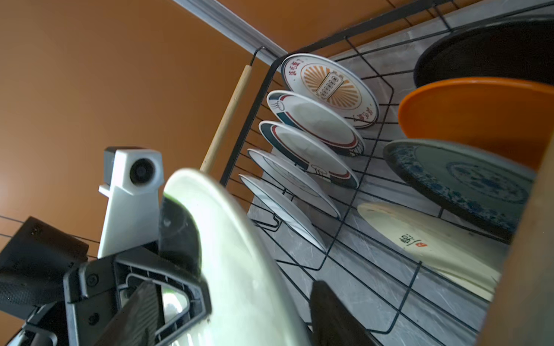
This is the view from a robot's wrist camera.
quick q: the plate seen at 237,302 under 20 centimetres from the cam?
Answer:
Yes
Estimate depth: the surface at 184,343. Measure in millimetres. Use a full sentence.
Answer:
The distance from the camera to the surface at 184,343 is 172 millimetres.
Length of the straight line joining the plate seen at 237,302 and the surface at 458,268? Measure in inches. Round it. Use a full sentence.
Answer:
Taking depth into account, the plate seen at 237,302 and the surface at 458,268 are 10 inches apart.
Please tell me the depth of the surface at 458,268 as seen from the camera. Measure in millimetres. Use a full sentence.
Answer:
The camera sees the surface at 458,268 at a depth of 288 millimetres.
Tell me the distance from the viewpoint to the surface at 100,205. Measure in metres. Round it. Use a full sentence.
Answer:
In camera coordinates, the surface at 100,205 has a depth of 0.57 metres.
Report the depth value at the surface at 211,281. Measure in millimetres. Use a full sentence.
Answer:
The depth of the surface at 211,281 is 138 millimetres.
